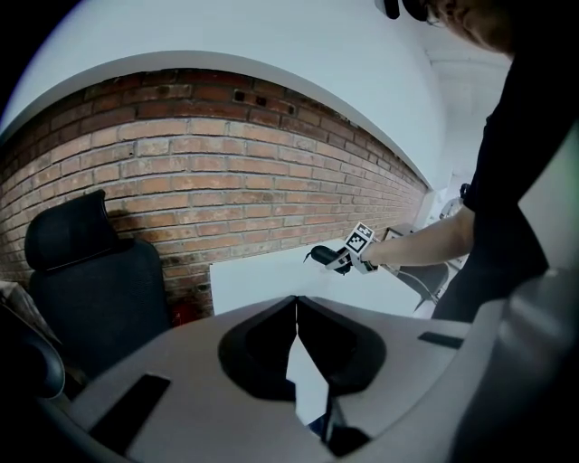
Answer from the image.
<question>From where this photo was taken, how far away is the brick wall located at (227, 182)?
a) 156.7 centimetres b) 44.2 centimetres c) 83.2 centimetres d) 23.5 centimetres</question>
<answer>b)</answer>
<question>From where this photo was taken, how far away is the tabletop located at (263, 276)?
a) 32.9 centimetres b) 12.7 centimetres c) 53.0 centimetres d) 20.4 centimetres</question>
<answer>c)</answer>
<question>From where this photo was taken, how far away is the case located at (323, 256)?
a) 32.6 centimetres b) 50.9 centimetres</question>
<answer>b)</answer>
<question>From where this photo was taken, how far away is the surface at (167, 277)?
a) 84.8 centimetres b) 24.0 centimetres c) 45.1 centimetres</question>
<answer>c)</answer>
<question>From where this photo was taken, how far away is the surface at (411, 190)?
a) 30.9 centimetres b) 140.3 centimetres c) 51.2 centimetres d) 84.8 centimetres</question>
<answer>b)</answer>
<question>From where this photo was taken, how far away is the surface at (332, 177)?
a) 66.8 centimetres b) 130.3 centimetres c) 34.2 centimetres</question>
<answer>a)</answer>
